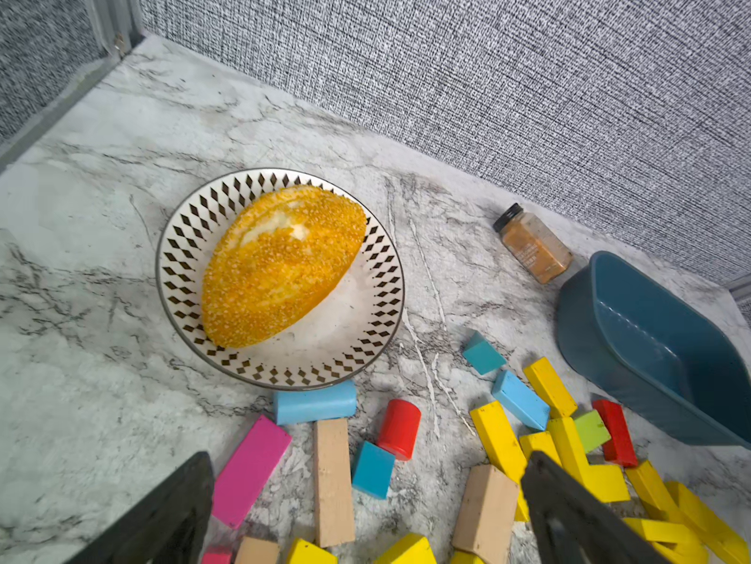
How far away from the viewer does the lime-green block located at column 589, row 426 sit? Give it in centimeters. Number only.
32.8
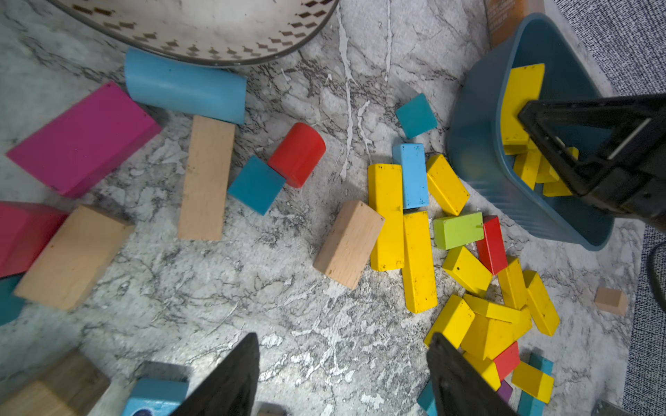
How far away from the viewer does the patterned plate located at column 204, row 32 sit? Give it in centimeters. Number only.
15.2
